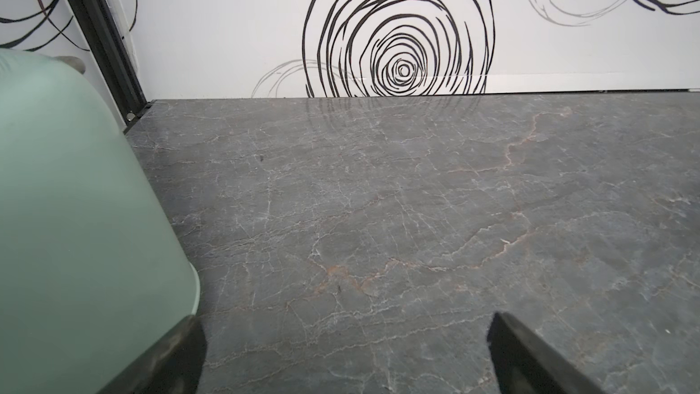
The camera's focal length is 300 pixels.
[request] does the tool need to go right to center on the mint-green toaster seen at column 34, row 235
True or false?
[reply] False
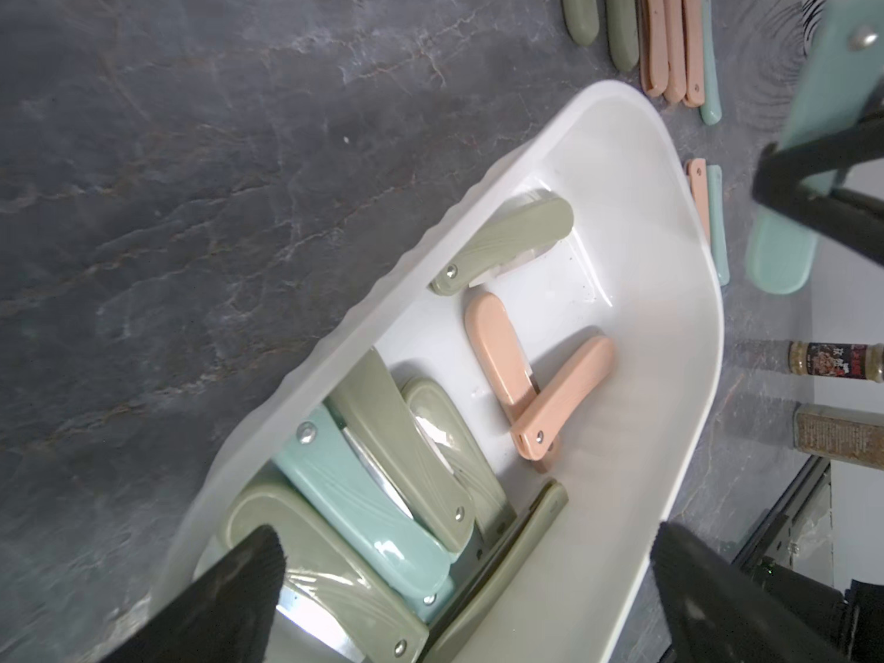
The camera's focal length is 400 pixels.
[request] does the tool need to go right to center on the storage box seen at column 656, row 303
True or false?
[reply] True
